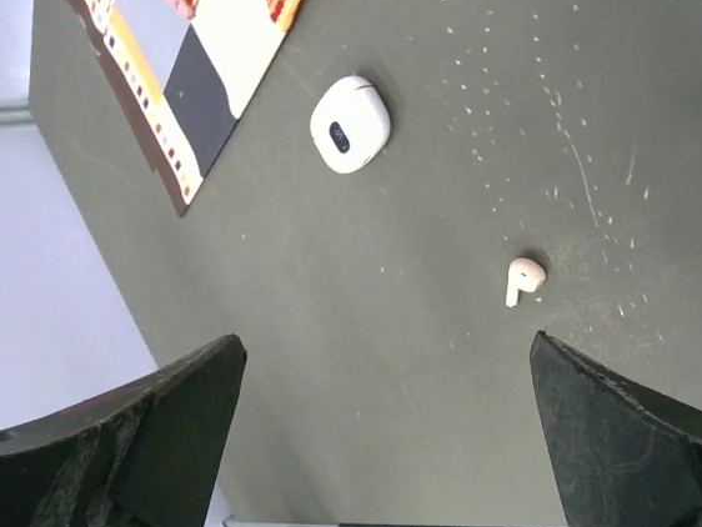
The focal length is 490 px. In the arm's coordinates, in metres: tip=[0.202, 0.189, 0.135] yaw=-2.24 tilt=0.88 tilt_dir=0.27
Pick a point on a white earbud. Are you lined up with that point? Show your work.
White earbud: pixel (526, 275)
Spot straight below the gripper: (571, 249)
Gap right in the image ≈ -0.015 m
Gap up in the image ≈ -0.015 m
Image right, in the arm's axes = (cos(yaw), sin(yaw)) = (cos(-2.24), sin(-2.24)) = (-0.620, -0.784)
Image up, in the arm's axes = (-sin(yaw), cos(yaw)) = (0.784, -0.620)
Move = gap right * image right + gap up * image up = -0.015 * (-0.620, -0.784) + (-0.015) * (0.784, -0.620) = (-0.002, 0.021) m
New position = tip + move = (0.202, 0.189) + (-0.002, 0.021) = (0.200, 0.210) m
Distance to move = sqrt((-0.002)^2 + 0.021^2) = 0.021 m
Lined up (within 0.02 m)? 0.021 >= 0.02, so no
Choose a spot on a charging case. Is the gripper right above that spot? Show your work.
Charging case: pixel (351, 124)
Spot straight below the gripper: (571, 249)
Gap right in the image ≈ -0.122 m
Gap up in the image ≈ 0.050 m
Image right, in the arm's axes = (cos(yaw), sin(yaw)) = (cos(-2.24), sin(-2.24)) = (-0.620, -0.784)
Image up, in the arm's axes = (-sin(yaw), cos(yaw)) = (0.784, -0.620)
Move = gap right * image right + gap up * image up = -0.122 * (-0.620, -0.784) + 0.050 * (0.784, -0.620) = (0.115, 0.065) m
New position = tip + move = (0.202, 0.189) + (0.115, 0.065) = (0.317, 0.254) m
Distance to move = sqrt(0.115^2 + 0.065^2) = 0.132 m
Lined up (within 0.02 m)? 0.132 >= 0.02, so no
